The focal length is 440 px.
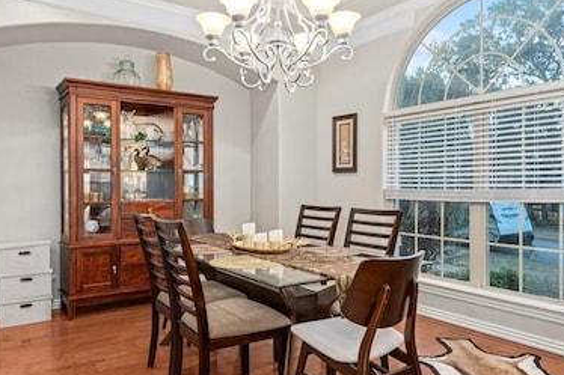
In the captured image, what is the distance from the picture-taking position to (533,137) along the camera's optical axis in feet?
10.2

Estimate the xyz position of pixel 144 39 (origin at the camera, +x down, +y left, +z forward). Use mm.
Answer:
(-1378, 1288, 4089)

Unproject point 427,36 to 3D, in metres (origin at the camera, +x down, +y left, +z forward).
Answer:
(-1.29, -1.24, 3.80)

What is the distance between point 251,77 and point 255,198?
1.36m

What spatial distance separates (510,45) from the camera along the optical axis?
3280 millimetres

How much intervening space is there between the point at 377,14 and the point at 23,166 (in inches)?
137

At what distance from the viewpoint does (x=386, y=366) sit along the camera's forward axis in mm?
2548

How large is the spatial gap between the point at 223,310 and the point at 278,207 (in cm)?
245

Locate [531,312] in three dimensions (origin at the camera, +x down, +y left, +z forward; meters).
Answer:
(0.85, -1.70, 3.08)

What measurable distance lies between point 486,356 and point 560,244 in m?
0.91

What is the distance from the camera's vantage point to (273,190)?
477 centimetres

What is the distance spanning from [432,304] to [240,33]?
2.68 m

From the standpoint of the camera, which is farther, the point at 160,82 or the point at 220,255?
the point at 160,82

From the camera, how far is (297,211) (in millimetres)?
4740

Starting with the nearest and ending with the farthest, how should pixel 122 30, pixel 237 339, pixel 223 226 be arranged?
pixel 237 339
pixel 122 30
pixel 223 226

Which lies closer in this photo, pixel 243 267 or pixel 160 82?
pixel 243 267

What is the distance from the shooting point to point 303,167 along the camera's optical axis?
480 centimetres

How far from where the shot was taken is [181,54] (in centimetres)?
449

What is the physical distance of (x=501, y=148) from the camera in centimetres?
329

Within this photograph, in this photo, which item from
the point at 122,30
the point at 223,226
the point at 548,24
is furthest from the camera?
the point at 223,226

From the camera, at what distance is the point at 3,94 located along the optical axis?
3821 mm

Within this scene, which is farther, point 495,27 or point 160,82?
point 160,82

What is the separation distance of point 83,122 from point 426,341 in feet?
10.6
